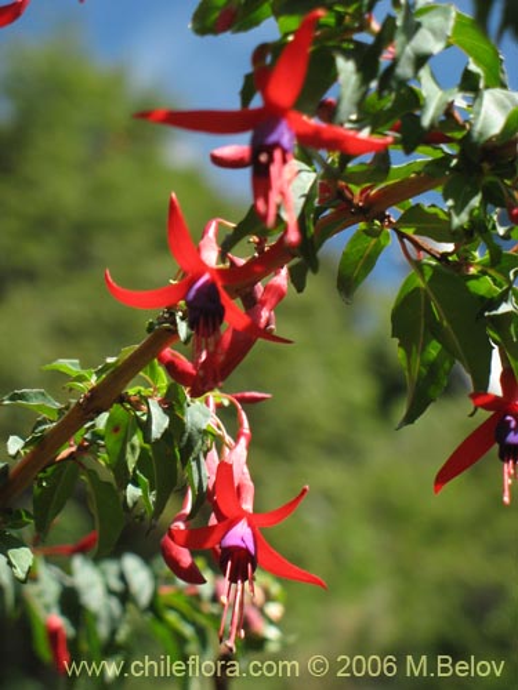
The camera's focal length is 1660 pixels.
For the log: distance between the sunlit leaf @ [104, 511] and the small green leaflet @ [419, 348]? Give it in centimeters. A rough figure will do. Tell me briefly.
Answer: Straight-line distance, the sunlit leaf @ [104, 511] to the small green leaflet @ [419, 348]: 9 centimeters.
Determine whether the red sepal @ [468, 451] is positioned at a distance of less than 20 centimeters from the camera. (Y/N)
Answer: N.
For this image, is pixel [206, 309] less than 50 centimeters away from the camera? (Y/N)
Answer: Y.
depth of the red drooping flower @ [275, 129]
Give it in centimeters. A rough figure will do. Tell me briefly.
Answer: The distance between the lens and the red drooping flower @ [275, 129] is 28 centimeters.
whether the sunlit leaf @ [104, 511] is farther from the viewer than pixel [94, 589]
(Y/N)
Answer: N.
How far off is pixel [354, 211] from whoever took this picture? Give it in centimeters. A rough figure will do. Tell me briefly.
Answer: The range from the camera to pixel [354, 211] is 33 centimeters.
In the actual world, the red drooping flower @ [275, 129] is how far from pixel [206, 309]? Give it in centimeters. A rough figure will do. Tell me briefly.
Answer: The segment joining the red drooping flower @ [275, 129] and pixel [206, 309] has a length of 4 centimeters.
